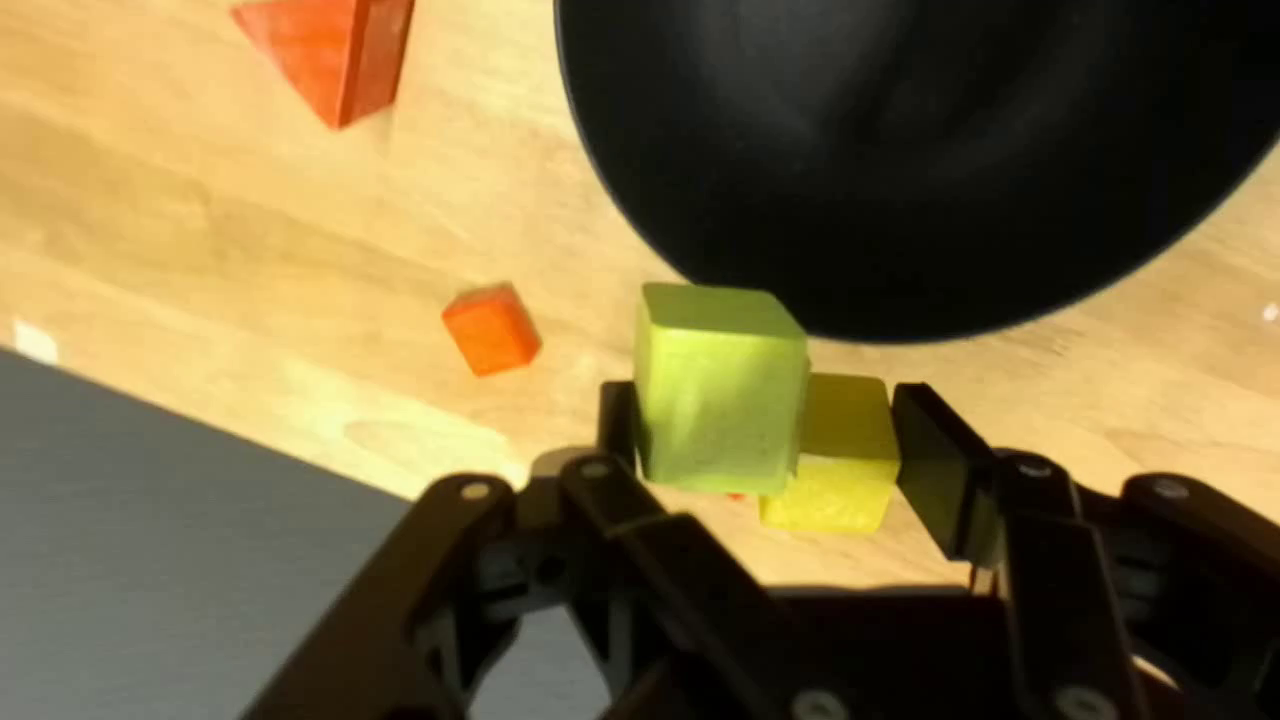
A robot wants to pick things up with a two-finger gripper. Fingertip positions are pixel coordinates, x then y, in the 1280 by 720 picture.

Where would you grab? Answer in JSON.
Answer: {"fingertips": [[408, 262], [581, 381]]}

